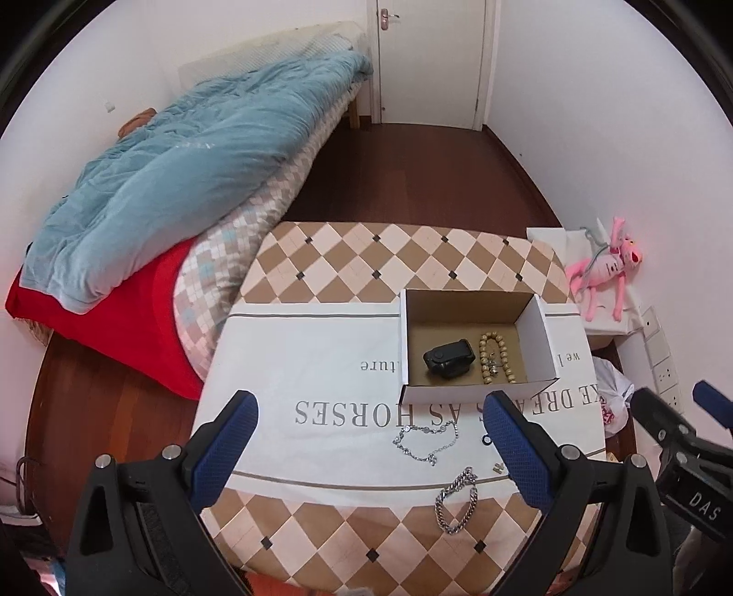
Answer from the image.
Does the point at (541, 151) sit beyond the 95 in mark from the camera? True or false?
false
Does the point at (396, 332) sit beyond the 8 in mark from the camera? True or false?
true
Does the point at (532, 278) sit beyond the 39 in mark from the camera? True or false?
false
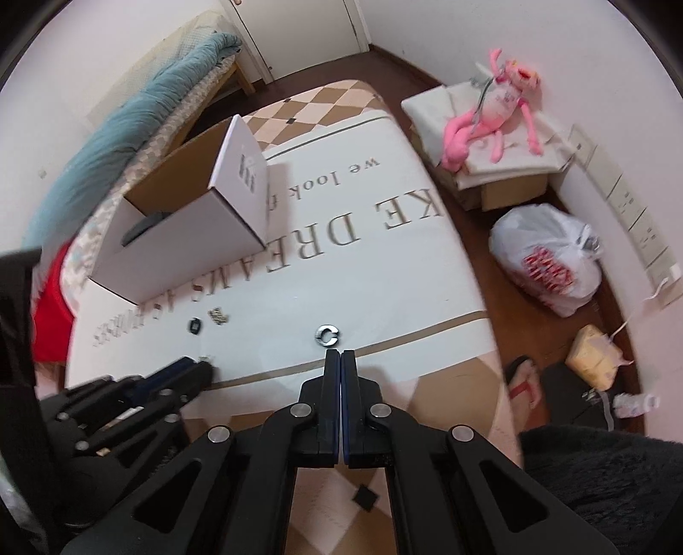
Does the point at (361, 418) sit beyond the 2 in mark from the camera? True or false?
true
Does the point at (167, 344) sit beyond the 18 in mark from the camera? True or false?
false
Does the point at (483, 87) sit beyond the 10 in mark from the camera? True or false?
true
